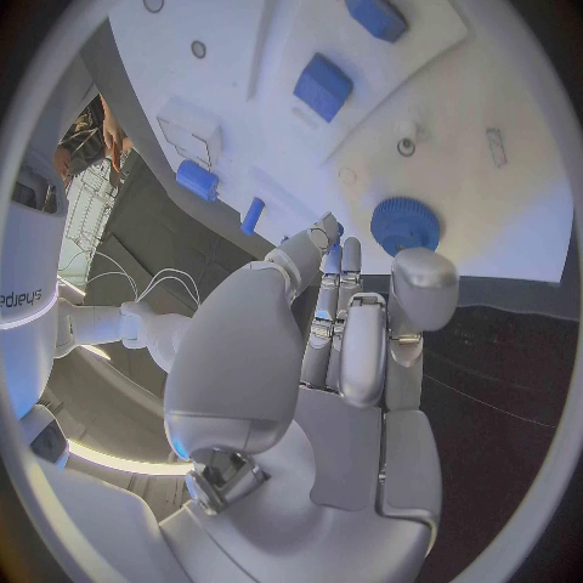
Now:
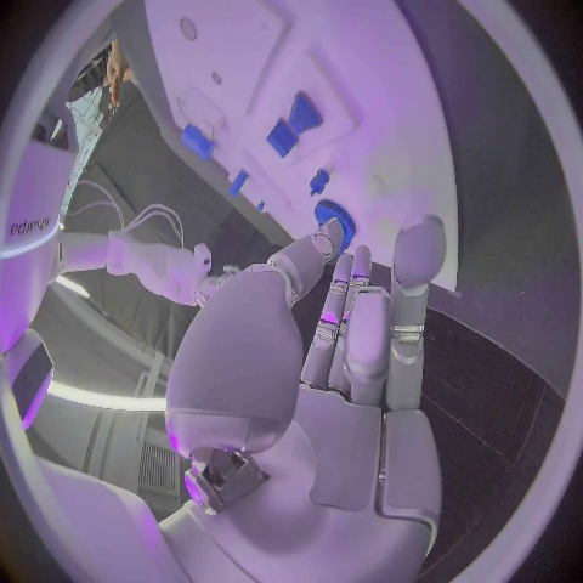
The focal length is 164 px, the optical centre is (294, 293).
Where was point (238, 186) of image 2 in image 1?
[252, 222]
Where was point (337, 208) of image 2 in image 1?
[411, 205]
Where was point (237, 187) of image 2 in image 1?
[251, 224]
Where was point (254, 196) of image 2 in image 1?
[274, 232]
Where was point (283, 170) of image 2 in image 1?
[317, 172]
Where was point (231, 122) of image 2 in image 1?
[230, 126]
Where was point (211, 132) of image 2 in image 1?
[207, 152]
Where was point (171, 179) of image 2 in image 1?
[187, 241]
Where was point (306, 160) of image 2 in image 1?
[360, 136]
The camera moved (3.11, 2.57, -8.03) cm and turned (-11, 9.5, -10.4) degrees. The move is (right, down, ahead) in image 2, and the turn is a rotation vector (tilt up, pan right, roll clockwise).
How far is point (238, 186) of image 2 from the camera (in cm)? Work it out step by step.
In image 1: (252, 222)
Lens distortion: too large to triangulate
Estimated depth: about 24.7 cm
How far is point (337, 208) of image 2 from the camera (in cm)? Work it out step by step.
In image 1: (411, 205)
Lens distortion: too large to triangulate
Estimated depth: about 17.8 cm
